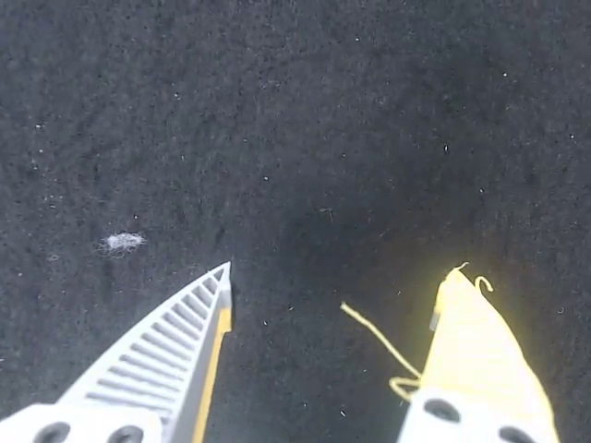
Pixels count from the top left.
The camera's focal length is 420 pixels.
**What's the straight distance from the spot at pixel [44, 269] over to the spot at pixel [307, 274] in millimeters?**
107 millimeters

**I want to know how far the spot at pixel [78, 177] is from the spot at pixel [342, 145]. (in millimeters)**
110 millimeters

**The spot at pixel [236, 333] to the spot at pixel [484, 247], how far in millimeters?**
118 millimeters

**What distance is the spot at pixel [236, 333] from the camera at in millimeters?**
179 millimeters

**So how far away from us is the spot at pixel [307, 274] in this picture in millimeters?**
182 millimeters

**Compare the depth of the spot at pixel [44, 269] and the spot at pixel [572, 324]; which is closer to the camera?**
The spot at pixel [44, 269]

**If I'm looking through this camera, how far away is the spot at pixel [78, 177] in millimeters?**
170 millimeters

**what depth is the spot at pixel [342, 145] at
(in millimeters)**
183 millimeters

